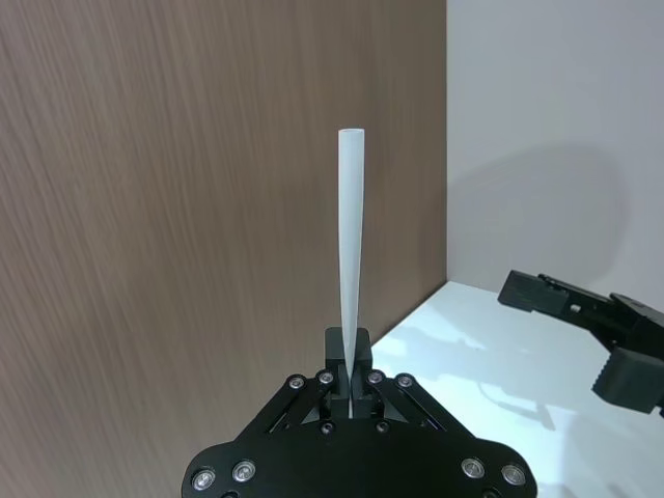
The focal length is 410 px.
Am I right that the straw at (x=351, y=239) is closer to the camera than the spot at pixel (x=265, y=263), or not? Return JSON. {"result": true}
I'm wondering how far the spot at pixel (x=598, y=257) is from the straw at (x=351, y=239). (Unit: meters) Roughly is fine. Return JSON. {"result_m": 0.60}
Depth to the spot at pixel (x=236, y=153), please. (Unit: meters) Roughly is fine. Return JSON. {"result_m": 0.38}
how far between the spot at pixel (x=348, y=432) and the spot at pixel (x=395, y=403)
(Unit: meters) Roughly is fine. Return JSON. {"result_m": 0.03}
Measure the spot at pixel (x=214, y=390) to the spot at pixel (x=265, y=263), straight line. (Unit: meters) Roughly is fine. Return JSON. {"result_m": 0.14}
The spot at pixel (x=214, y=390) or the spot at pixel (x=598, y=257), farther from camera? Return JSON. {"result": "spot at pixel (x=598, y=257)"}
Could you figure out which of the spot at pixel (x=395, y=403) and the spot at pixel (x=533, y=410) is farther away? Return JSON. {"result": "spot at pixel (x=533, y=410)"}
